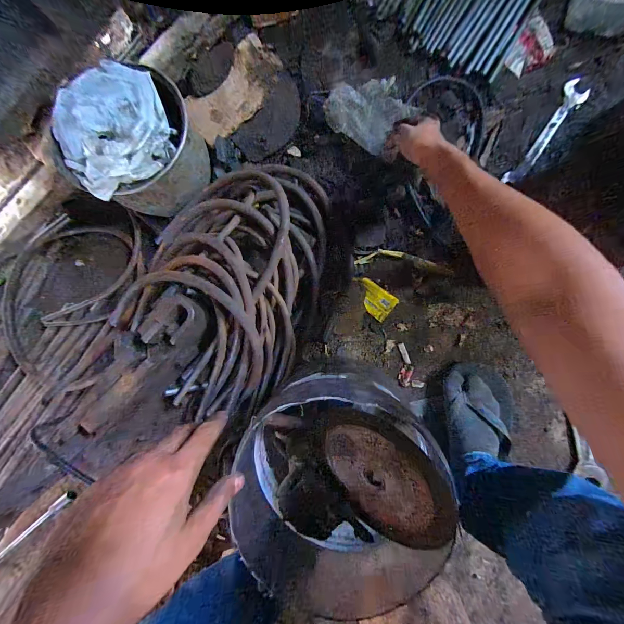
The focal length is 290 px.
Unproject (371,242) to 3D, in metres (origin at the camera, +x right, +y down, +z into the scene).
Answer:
(0.119, -0.136, 0.566)

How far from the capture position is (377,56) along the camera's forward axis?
1.902 ft

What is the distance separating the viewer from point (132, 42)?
0.66 m

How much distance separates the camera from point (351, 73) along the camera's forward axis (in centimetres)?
59.1

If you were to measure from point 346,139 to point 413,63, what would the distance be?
0.638 feet

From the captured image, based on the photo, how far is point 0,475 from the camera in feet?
2.22

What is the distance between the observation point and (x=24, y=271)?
0.68 meters

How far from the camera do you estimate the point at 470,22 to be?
548 mm

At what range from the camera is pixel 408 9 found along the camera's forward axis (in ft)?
1.83

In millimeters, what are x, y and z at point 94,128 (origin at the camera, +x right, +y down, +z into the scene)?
(-349, -296, 478)

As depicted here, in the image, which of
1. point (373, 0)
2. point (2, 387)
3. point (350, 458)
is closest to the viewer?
point (350, 458)

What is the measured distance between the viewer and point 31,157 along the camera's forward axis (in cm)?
67.2

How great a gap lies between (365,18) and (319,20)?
3.62 inches

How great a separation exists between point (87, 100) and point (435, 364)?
0.75m

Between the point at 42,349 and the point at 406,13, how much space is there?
1.04 metres

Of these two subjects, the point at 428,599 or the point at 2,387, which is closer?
the point at 428,599

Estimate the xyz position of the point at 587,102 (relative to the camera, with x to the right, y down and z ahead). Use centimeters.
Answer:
(51.2, -38.8, 52.2)

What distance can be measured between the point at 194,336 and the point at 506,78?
2.467 feet

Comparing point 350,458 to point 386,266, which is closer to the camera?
point 350,458

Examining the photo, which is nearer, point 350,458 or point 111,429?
point 350,458

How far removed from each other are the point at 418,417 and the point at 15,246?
92.7cm

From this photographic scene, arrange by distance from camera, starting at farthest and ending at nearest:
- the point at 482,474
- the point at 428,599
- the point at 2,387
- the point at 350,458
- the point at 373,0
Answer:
the point at 2,387 → the point at 373,0 → the point at 428,599 → the point at 482,474 → the point at 350,458

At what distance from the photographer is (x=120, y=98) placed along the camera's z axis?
0.48 m
